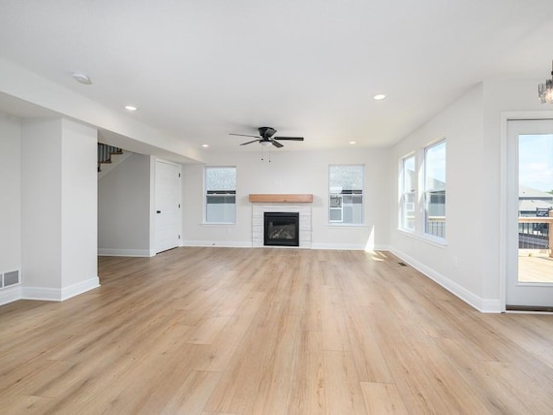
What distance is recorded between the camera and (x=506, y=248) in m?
2.74

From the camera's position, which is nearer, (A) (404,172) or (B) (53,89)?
(B) (53,89)

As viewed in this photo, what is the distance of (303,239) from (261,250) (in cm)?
108

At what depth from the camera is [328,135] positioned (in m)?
5.05

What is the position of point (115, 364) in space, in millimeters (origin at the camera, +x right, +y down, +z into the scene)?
(-1139, 1116, 1935)

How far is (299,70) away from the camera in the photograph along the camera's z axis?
2.56 m

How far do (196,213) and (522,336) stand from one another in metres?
6.54

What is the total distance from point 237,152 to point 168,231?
2597 mm

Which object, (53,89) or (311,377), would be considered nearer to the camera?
(311,377)

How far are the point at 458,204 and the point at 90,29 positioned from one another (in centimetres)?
410

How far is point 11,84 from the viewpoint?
2.60 m

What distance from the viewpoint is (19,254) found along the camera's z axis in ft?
11.1

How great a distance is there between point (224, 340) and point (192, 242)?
5170 mm

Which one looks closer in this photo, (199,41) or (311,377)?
(311,377)

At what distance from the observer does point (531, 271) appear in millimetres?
2737

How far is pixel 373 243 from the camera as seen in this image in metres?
6.40

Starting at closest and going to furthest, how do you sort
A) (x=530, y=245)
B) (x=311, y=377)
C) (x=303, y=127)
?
(x=311, y=377)
(x=530, y=245)
(x=303, y=127)

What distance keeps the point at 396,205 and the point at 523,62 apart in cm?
370

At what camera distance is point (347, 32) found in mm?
1963

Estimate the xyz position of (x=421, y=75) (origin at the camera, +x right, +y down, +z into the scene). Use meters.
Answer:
(1.48, -1.34, 2.59)

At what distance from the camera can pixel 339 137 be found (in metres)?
5.20

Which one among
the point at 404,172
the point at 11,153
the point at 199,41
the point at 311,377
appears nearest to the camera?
the point at 311,377

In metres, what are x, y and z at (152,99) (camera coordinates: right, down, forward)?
(-1.56, -1.37, 3.41)
